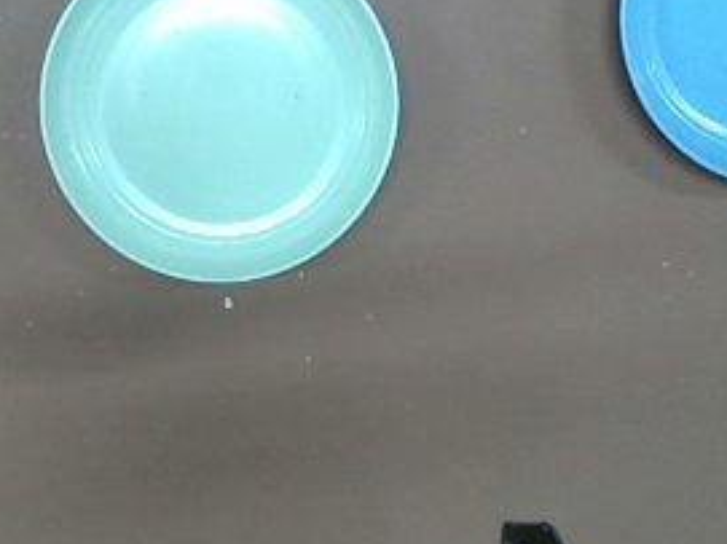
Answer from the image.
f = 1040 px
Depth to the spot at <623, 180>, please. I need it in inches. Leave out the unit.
24.3
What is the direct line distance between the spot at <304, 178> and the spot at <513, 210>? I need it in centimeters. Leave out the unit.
12.4
